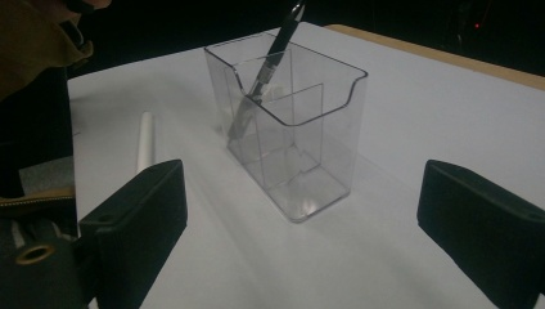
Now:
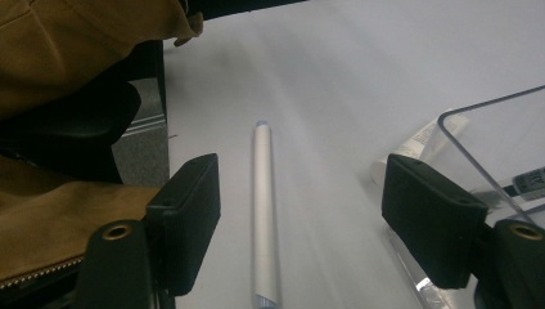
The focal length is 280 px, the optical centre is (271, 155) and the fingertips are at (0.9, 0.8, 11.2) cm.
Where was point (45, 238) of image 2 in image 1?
out of view
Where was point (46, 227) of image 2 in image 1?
out of view
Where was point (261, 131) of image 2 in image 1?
[145, 117]
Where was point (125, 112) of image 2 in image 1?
[30, 139]
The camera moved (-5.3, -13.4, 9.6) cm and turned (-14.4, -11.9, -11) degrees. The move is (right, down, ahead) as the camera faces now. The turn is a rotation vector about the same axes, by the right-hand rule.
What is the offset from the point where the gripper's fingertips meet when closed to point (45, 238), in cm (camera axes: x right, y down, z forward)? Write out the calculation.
Same point in image 1: out of view, so can't triangulate
Depth by eye ≈ 18.6 cm
Right of the camera ≈ -15.2 cm
Down from the camera ≈ 5.6 cm
Offset = (right, down, depth) - fingertips = (-15.2, 5.6, 18.6) - (0.9, 0.8, 11.2) = (-16.1, 4.8, 7.4) cm
Between the fingers? no
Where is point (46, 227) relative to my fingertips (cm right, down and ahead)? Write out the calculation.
Same point in image 1: out of view, so can't triangulate
Depth by eye ≈ 19.2 cm
Right of the camera ≈ -15.6 cm
Down from the camera ≈ 5.0 cm
Offset = (right, down, depth) - fingertips = (-15.6, 5.0, 19.2) - (0.9, 0.8, 11.2) = (-16.5, 4.2, 8.0) cm
Between the fingers? no
